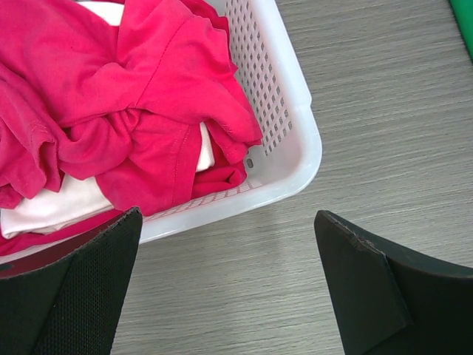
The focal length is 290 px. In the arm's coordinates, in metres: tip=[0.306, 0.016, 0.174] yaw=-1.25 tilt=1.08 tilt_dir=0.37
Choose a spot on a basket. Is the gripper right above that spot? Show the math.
Basket: pixel (283, 166)
Going straight down, the gripper lands at: (245, 227)
Gap right in the image ≈ 0.036 m
Gap up in the image ≈ 0.047 m
Image right, in the arm's axes = (cos(yaw), sin(yaw)) = (cos(-1.25), sin(-1.25)) = (0.315, -0.949)
Image up, in the arm's axes = (-sin(yaw), cos(yaw)) = (0.949, 0.315)
Move = gap right * image right + gap up * image up = 0.036 * (0.315, -0.949) + 0.047 * (0.949, 0.315) = (0.056, -0.019) m
Target = tip + move = (0.306, 0.016) + (0.056, -0.019) = (0.362, -0.003) m
Length of the move = sqrt(0.056^2 + (-0.019)^2) = 0.059 m
Lined up (within 0.02 m)? 0.059 >= 0.02, so no
